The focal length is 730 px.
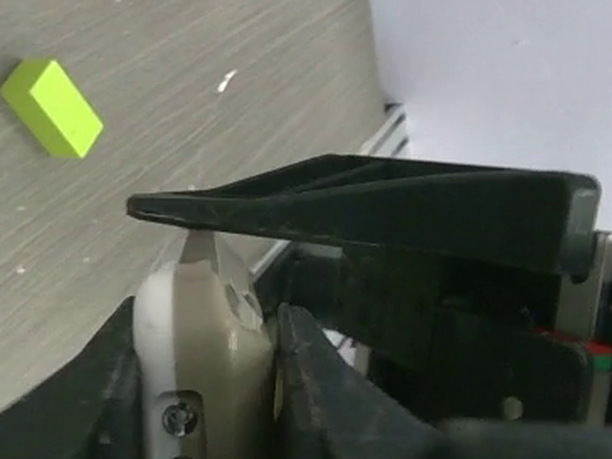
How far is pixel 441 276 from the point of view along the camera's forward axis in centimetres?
21.3

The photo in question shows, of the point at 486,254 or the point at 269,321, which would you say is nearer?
the point at 269,321

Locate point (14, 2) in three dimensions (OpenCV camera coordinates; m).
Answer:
(-0.151, -0.117, 0.357)

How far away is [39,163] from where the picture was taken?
0.382 m

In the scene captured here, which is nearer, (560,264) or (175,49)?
(560,264)

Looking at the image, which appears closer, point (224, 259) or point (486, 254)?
point (224, 259)

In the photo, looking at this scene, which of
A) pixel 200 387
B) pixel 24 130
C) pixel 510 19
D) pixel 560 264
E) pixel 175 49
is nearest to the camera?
pixel 200 387

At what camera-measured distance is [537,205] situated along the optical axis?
0.169 meters

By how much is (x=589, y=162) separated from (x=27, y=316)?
0.621 metres

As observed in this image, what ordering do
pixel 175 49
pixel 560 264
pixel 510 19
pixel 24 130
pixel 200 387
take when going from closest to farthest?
1. pixel 200 387
2. pixel 560 264
3. pixel 24 130
4. pixel 175 49
5. pixel 510 19

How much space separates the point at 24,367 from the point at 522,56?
0.589 m

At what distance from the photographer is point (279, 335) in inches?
4.68

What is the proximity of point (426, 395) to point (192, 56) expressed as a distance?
0.351m

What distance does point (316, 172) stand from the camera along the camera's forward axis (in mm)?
239

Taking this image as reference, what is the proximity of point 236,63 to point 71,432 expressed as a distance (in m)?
0.497

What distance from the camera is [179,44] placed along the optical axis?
1.590ft

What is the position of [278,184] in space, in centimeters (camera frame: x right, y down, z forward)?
(-0.9, -1.4, 23.1)

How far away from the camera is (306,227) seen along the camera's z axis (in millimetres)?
191

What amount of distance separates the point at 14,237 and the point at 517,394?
0.281m

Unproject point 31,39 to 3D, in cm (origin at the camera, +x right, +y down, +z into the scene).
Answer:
(-14.6, -10.1, 37.0)

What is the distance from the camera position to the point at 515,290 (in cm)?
20.5

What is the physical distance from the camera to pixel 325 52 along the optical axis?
2.244ft

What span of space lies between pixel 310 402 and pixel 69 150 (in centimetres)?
31.8
